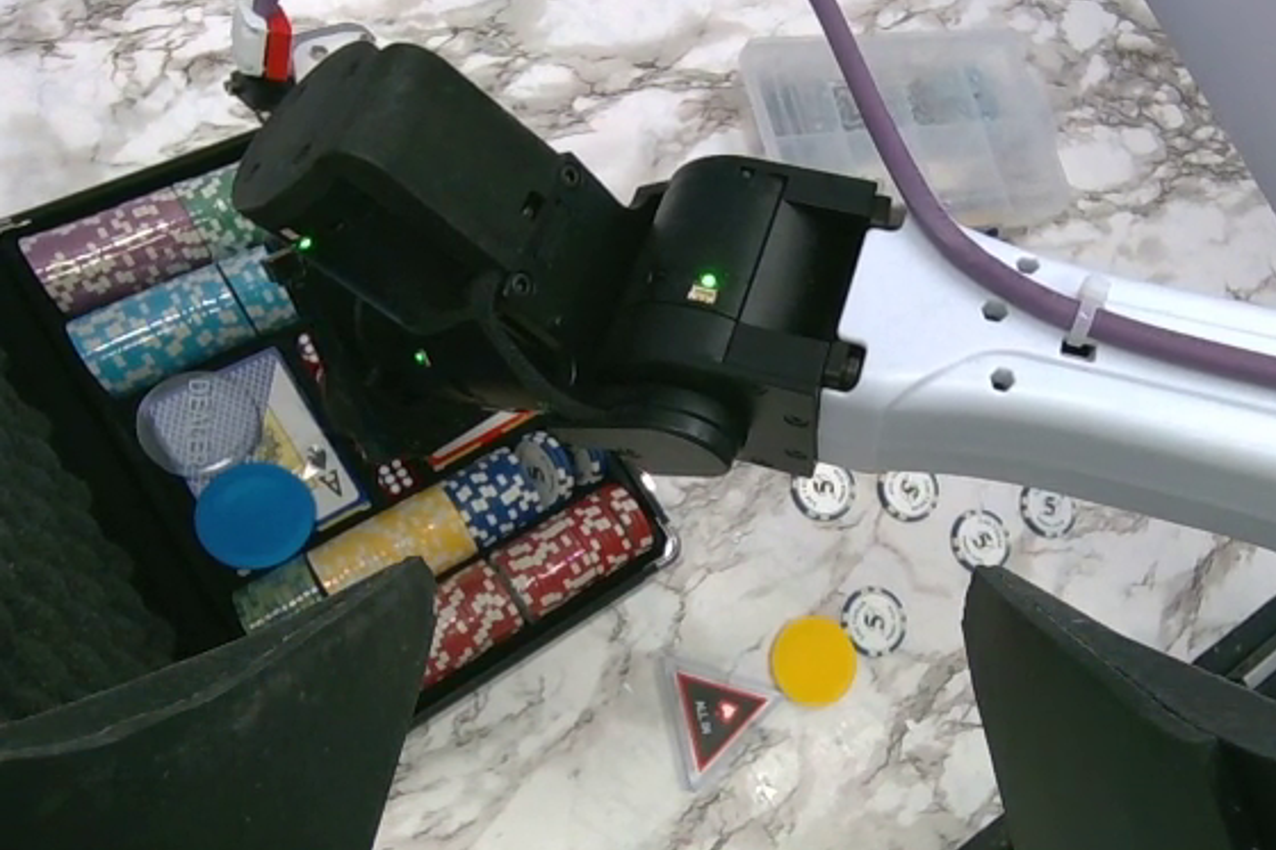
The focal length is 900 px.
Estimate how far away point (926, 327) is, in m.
0.228
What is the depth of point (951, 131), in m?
0.574
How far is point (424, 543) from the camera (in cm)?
41.5
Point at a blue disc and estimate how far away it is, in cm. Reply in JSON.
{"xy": [256, 511], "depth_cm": 40.8}
